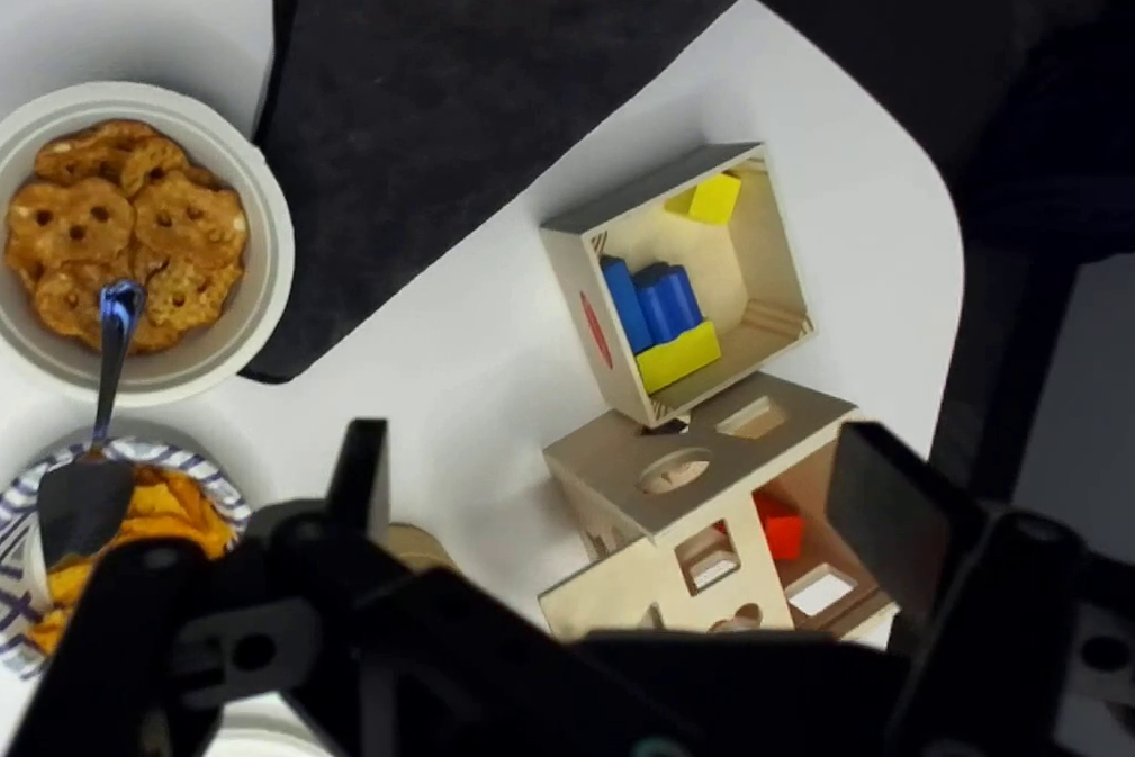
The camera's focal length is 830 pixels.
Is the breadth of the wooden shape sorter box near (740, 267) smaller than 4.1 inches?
no
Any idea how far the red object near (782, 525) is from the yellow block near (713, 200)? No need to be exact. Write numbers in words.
eight inches
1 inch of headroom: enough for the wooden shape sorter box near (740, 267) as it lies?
no
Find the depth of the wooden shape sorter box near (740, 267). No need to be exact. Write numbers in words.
twenty-two inches
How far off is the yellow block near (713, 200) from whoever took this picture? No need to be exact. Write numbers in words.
twenty inches
